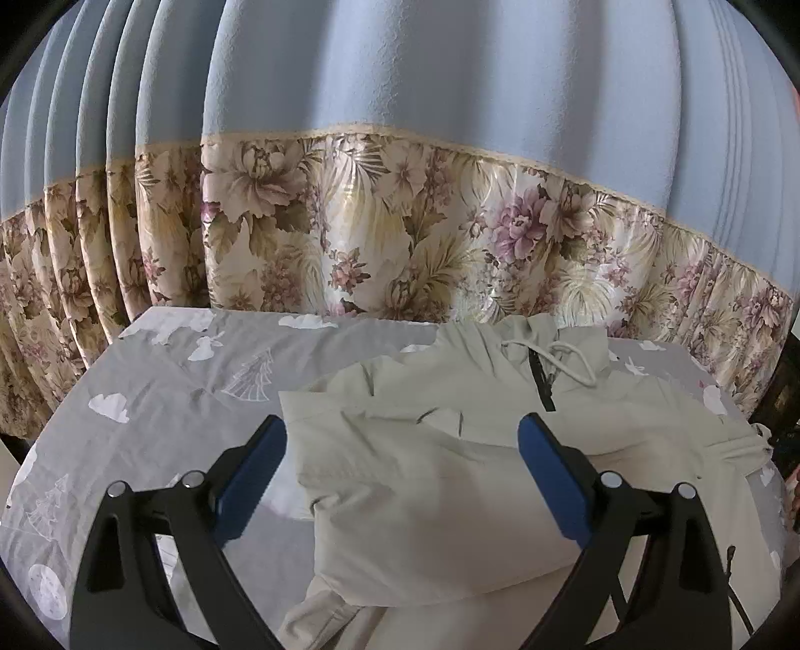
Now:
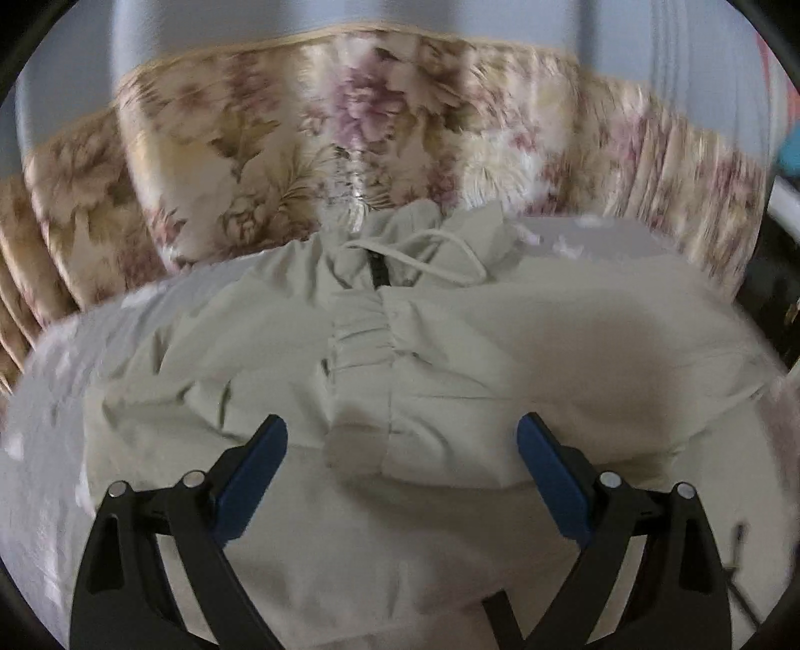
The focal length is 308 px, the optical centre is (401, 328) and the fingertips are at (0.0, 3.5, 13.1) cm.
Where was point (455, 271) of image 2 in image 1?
[579, 374]
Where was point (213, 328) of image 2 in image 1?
[422, 377]
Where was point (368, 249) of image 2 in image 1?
[530, 348]
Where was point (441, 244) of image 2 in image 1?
[569, 354]
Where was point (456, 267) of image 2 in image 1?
[580, 372]
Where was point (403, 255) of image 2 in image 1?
[550, 357]
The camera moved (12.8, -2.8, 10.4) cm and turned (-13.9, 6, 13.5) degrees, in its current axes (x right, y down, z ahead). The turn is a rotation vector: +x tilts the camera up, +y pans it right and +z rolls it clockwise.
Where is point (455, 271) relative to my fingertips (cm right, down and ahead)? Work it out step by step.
In image 1: (579, 374)
Lens distortion: too large to triangulate
Depth by eye ≈ 22.2 cm
Right of the camera = (x - centre x) * depth / focal length = (455 - 401) * 22.2 / 308 = 3.9 cm
Down from the camera = (y - centre y) * depth / focal length = (271 - 328) * 22.2 / 308 = -4.1 cm
From the fingertips = (right, down, depth) - fingertips = (3.9, -4.1, 22.2) - (0.0, 3.5, 13.1) = (3.9, -7.6, 9.1) cm
Would closing now pinch that exact spot? no
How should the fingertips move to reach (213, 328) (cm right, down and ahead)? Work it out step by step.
In image 1: (422, 377)
Lens distortion: too large to triangulate
Depth by eye ≈ 19.5 cm
Right of the camera ≈ -13.7 cm
Down from the camera ≈ 0.0 cm
From the fingertips = (right, down, depth) - fingertips = (-13.7, 0.0, 19.5) - (0.0, 3.5, 13.1) = (-13.7, -3.5, 6.4) cm
Would closing now pinch that exact spot? no
